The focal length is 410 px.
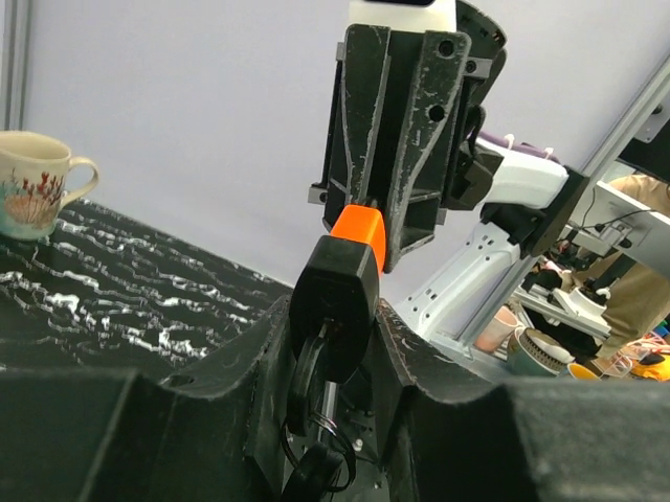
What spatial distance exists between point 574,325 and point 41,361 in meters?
1.422

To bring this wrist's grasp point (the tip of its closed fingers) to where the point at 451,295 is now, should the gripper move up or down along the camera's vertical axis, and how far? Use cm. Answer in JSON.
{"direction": "down", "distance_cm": 3.4}

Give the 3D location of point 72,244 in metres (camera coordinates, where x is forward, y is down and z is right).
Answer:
(0.646, -0.017, -0.421)

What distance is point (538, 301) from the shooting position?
1317 millimetres

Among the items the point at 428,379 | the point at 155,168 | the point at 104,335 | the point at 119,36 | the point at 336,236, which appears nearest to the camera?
the point at 428,379

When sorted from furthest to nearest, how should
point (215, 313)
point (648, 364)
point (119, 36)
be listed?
point (648, 364) > point (119, 36) > point (215, 313)

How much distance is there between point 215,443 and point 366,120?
0.162 metres

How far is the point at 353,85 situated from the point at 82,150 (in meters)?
0.802

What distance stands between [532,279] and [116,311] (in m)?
1.304

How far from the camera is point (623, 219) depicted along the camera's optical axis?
2.984 ft

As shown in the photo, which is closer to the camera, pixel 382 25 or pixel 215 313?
pixel 382 25

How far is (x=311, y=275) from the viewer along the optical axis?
111 millimetres

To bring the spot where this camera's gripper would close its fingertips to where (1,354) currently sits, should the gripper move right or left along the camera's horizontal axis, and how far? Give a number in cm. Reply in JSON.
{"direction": "left", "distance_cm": 37.2}

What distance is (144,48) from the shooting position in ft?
2.338

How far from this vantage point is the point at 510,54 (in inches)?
26.39

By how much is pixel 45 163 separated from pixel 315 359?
0.620 m

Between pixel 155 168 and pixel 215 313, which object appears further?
pixel 155 168

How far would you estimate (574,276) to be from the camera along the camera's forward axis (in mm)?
1441

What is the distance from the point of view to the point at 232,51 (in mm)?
704

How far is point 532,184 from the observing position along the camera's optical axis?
0.453 metres

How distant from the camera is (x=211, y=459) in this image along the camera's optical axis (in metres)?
0.053

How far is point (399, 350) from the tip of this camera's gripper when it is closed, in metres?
0.059

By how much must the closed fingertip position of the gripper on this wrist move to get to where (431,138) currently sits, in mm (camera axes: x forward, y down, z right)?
(32, -71, 44)

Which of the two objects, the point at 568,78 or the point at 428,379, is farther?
the point at 568,78

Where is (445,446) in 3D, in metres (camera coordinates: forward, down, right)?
(0.052, 0.024, 0.014)

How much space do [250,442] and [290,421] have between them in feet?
0.150

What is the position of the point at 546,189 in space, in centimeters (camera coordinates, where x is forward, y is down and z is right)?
(47.4, -7.6, 24.6)
